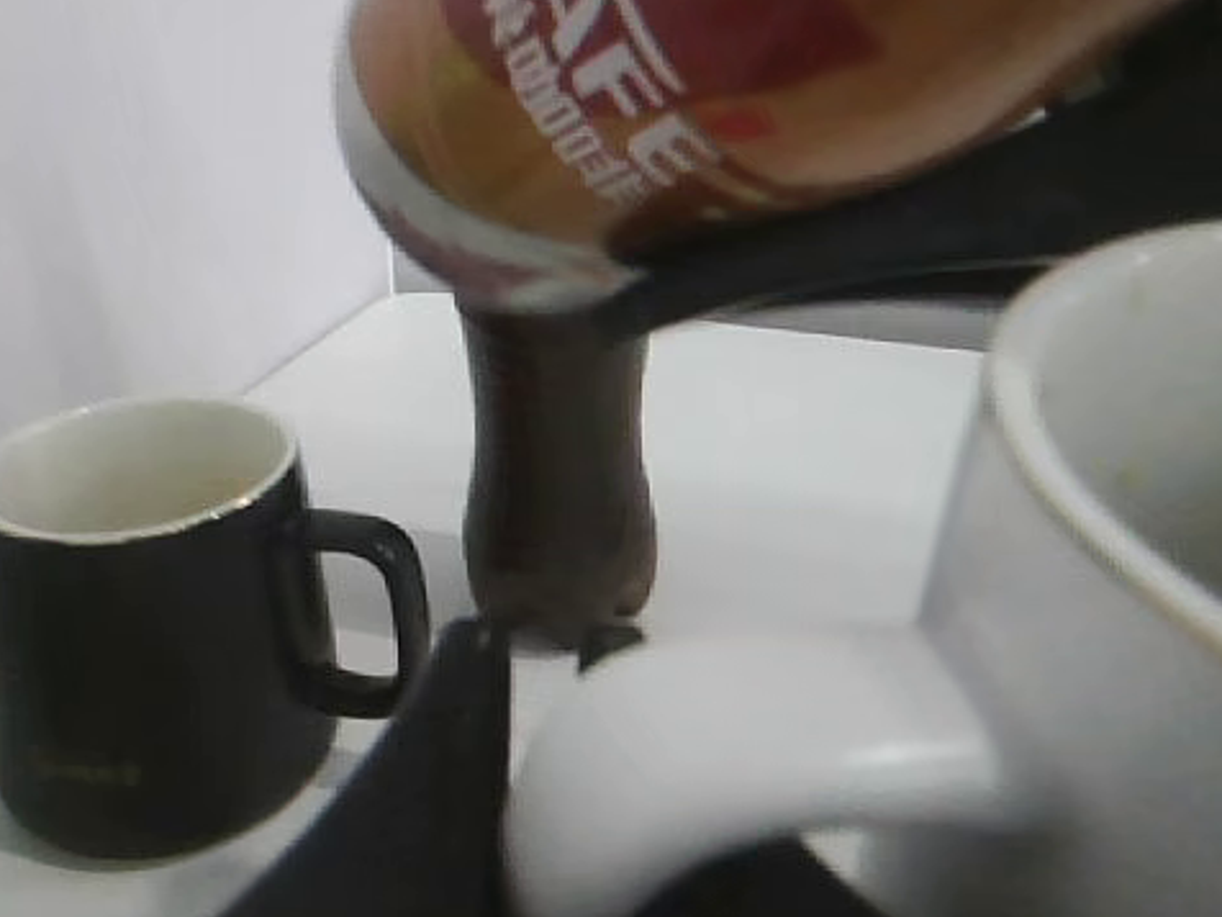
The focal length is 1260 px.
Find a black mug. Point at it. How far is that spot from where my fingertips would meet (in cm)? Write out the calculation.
Where the fingertips would meet: at (540, 746), depth ≈ 12.0 cm
Black mug: at (155, 622), depth ≈ 29.1 cm
Ahead = object depth - fingertip depth = 29.1 - 12.0 = 17.1 cm
Right of the fingertips ≈ -8.5 cm
Down from the fingertips ≈ 2.2 cm
Total distance = √(ahead² + right² + down²) = √(17.1² + (-8.5)² + 2.2²) = 19.2 cm
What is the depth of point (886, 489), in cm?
48.0
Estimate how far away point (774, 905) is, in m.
0.072
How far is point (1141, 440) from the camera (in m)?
0.112
